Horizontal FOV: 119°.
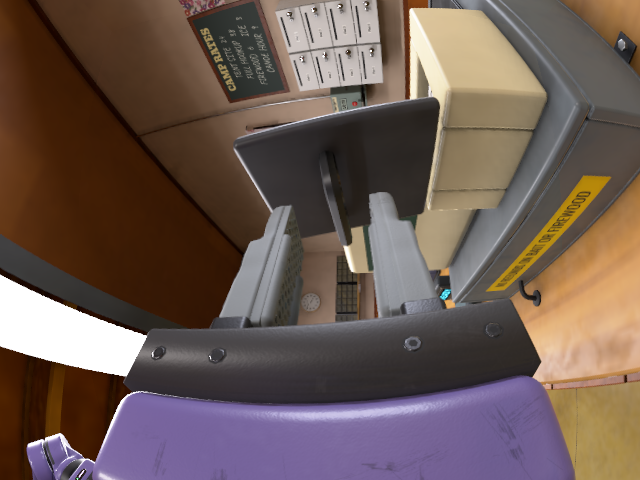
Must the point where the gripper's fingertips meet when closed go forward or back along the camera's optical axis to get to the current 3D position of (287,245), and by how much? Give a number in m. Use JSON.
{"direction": "back", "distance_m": 0.033}

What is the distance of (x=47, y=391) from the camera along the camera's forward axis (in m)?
0.88

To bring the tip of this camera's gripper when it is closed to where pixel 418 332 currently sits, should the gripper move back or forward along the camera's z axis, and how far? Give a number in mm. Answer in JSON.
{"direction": "back", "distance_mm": 93}

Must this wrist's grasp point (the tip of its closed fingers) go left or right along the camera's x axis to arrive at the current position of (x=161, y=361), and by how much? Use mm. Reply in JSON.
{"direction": "left", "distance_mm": 46}

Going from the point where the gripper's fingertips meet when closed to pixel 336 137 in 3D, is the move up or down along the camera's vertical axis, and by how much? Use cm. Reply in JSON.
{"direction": "up", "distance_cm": 4.9}

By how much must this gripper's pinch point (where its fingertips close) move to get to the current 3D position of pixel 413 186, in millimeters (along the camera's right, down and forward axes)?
(60, -31, 61)

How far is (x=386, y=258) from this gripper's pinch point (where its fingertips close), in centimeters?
5.7

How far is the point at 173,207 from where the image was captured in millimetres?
3170

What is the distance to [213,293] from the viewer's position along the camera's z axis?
3954mm

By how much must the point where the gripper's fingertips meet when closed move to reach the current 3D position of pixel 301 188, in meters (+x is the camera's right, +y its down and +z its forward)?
(-0.020, -0.026, 0.048)

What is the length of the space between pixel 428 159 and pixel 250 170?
114 millimetres

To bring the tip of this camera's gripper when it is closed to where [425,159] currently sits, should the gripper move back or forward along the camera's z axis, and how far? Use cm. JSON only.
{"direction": "forward", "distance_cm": 3.5}

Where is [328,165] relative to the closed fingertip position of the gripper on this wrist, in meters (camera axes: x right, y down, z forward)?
(-0.003, -0.033, 0.014)

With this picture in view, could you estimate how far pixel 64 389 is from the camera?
1.13 metres

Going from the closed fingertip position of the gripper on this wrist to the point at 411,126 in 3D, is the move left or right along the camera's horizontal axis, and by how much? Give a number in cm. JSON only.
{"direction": "right", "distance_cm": 4.4}

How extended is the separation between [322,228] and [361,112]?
0.376 feet

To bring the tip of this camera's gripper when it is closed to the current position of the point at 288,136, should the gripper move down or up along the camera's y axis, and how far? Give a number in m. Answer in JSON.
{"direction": "up", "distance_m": 0.048}

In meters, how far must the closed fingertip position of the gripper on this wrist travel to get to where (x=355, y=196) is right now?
0.07

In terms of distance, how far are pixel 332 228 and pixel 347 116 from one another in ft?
0.37

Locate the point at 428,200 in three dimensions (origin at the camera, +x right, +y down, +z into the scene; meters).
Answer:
(0.092, -0.034, 0.249)
